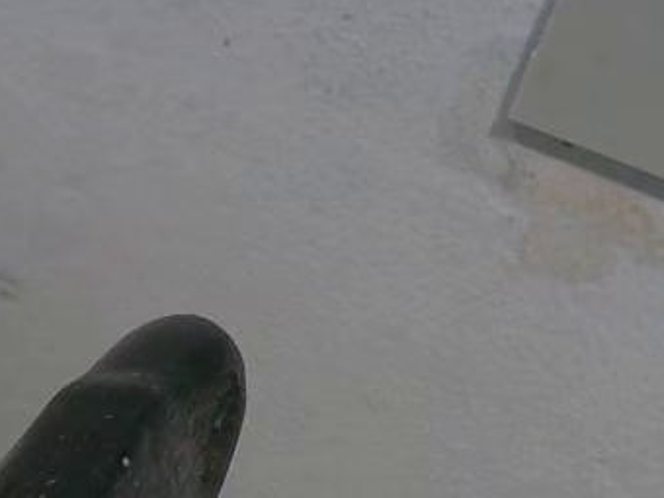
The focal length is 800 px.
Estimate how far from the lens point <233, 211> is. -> 0.356m
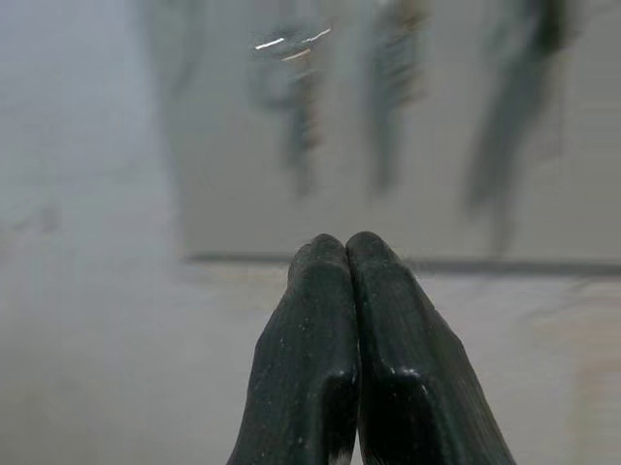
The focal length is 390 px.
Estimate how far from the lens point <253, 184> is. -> 0.284m
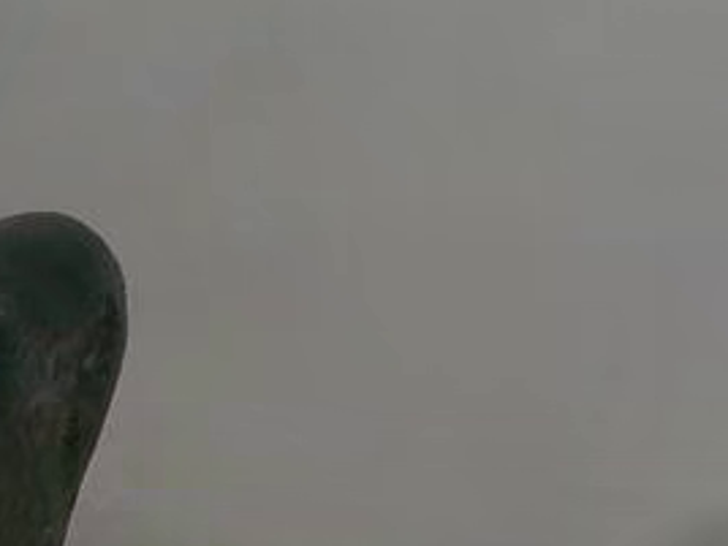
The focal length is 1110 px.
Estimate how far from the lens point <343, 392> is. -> 0.364m
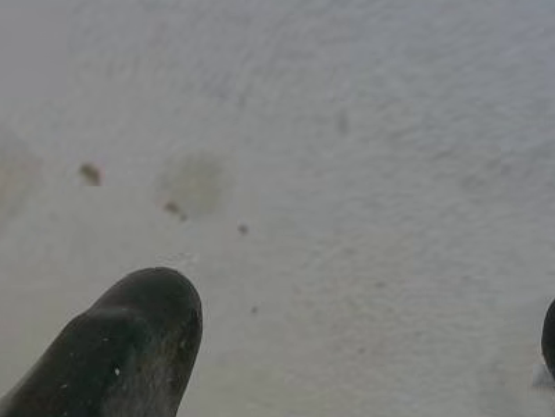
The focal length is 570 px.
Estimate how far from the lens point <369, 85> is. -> 0.174m
